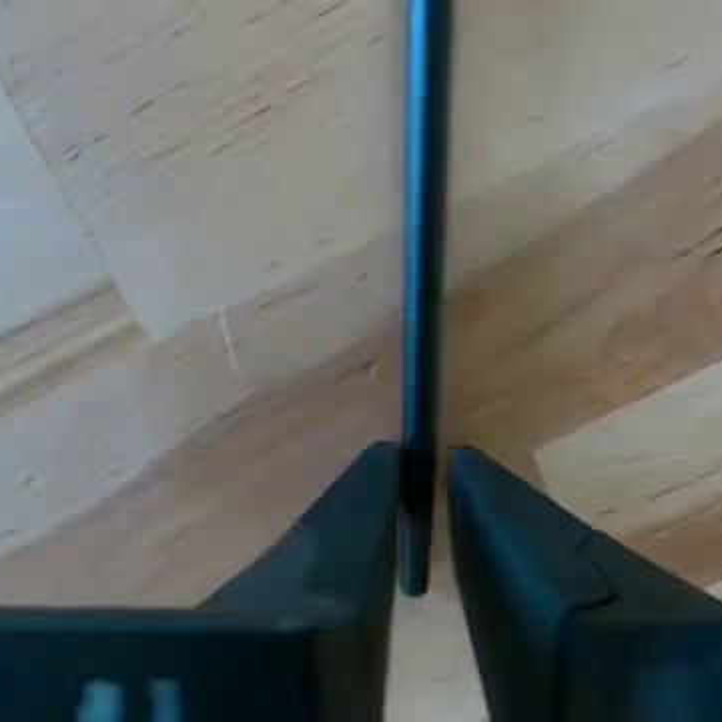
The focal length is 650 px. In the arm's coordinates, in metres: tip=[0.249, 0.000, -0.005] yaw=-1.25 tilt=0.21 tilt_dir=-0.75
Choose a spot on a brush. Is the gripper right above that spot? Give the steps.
Brush: pixel (420, 239)
Spot straight below the gripper: (432, 479)
Gap right in the image ≈ -0.004 m
Gap up in the image ≈ 0.040 m
Image right, in the arm's axes = (cos(yaw), sin(yaw)) = (cos(-1.25), sin(-1.25)) = (0.315, -0.949)
Image up, in the arm's axes = (-sin(yaw), cos(yaw)) = (0.949, 0.315)
Move = gap right × image right + gap up × image up = -0.004 × (0.315, -0.949) + 0.040 × (0.949, 0.315) = (0.037, 0.016) m
Target = tip + move = (0.249, 0.000) + (0.037, 0.016) = (0.286, 0.016) m
Distance to move = √(0.037² + 0.016²) = 0.040 m
Lined up (within 0.02 m)? 0.040 ≥ 0.02, so no
